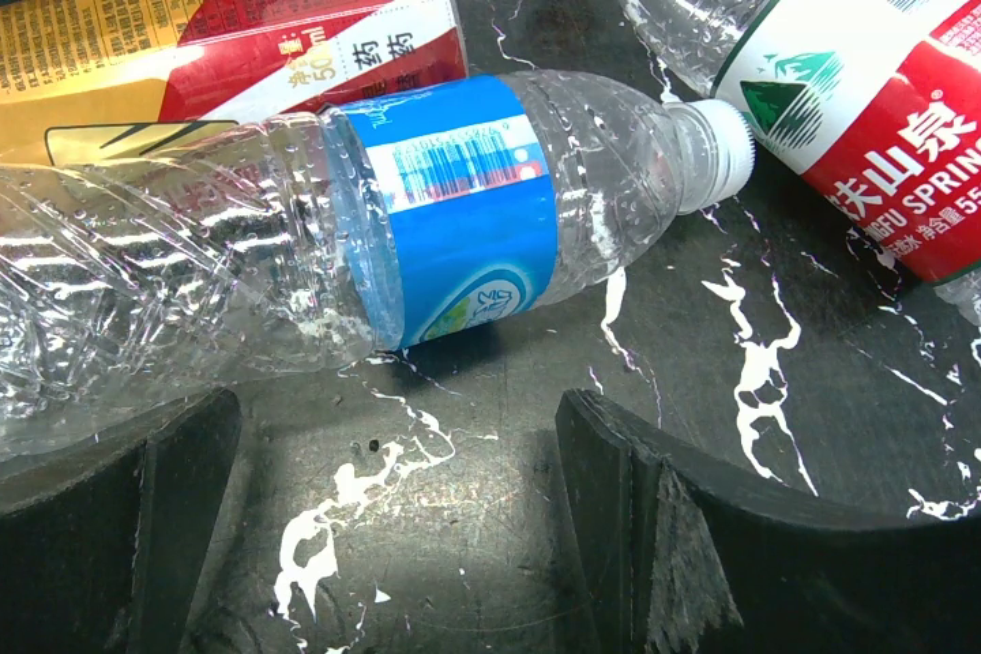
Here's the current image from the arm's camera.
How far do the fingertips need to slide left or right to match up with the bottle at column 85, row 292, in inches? left 2.3
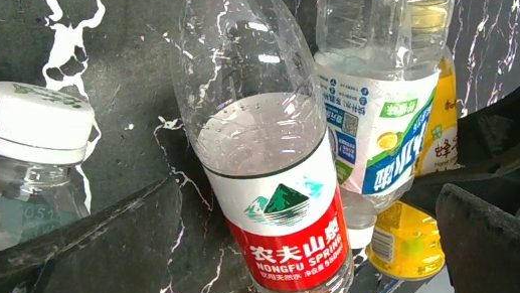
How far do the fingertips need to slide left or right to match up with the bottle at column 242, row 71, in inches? left 0.9
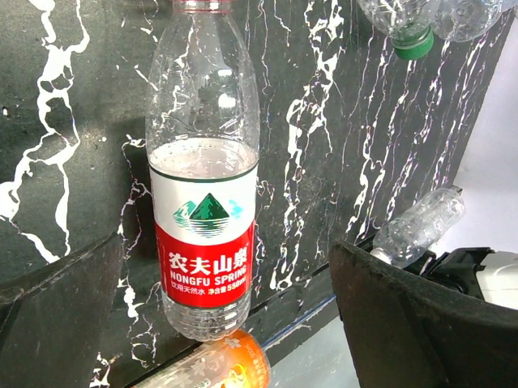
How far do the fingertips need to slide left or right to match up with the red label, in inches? left 0.4
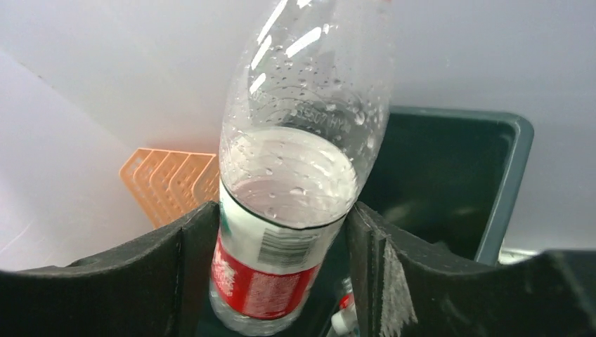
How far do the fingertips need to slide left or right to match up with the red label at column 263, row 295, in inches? left 0.3
